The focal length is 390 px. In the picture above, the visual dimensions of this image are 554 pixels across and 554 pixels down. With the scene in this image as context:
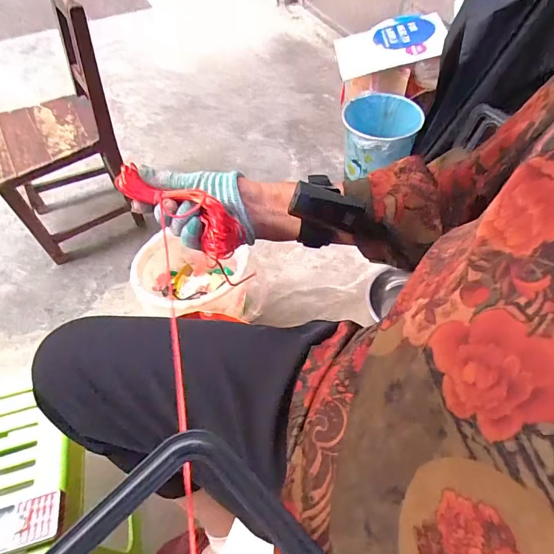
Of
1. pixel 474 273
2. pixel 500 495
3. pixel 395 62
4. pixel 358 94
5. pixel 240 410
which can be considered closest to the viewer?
pixel 500 495

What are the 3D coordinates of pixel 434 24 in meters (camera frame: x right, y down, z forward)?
(0.430, -0.686, 1.091)

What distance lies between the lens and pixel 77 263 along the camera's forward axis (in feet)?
3.602

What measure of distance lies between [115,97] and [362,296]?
4.248 ft

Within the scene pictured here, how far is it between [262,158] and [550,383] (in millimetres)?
1279

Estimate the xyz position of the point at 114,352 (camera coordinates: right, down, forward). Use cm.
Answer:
(-17.5, 8.2, 42.0)

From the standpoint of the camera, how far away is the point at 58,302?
100.9 cm

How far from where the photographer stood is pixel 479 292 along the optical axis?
0.588 feet

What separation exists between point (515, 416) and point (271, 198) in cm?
31.8

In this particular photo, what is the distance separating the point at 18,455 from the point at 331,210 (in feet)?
1.732

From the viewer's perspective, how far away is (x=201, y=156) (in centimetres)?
140.7

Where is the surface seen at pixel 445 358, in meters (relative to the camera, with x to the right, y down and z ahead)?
(0.075, 0.037, 0.172)

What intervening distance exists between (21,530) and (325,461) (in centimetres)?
42.8

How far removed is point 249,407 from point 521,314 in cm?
25.2

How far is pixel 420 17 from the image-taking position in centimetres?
111.6

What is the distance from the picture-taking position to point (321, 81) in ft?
5.014

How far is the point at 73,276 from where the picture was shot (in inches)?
42.19

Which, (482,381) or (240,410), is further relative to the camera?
(240,410)

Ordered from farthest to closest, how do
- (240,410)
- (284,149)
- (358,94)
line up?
1. (284,149)
2. (358,94)
3. (240,410)

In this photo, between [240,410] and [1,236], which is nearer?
[240,410]

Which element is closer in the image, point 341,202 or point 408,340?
point 408,340

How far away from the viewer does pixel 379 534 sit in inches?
7.57

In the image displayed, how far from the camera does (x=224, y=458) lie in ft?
0.708
